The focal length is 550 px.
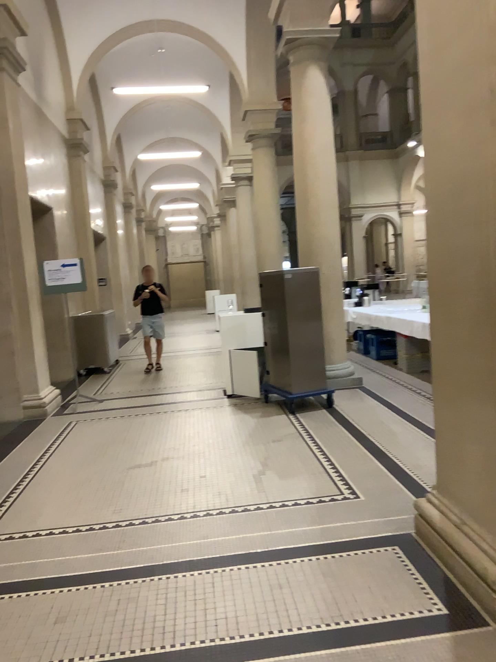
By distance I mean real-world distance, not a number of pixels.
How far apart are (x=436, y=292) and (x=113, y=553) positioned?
7.15ft

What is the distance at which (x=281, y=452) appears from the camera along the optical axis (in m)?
4.47

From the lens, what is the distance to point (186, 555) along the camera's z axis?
9.51ft

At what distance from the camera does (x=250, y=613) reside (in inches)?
92.9

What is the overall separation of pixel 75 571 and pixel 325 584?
4.20ft

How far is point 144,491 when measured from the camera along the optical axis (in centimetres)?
383

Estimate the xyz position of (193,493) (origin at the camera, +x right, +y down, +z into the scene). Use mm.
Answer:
(-373, 1112, 3721)

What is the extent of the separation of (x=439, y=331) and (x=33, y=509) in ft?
9.28

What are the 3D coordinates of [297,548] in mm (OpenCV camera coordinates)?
(252, 1147, 2887)

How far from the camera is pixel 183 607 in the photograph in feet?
7.99

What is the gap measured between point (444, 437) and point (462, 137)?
4.53 feet

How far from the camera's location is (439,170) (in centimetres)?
253

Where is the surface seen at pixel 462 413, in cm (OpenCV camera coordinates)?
(96, 38, 248)

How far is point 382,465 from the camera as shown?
3.99 m

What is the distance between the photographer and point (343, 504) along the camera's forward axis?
11.1 feet

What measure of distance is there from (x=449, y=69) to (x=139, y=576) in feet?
9.07

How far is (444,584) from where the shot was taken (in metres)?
2.47
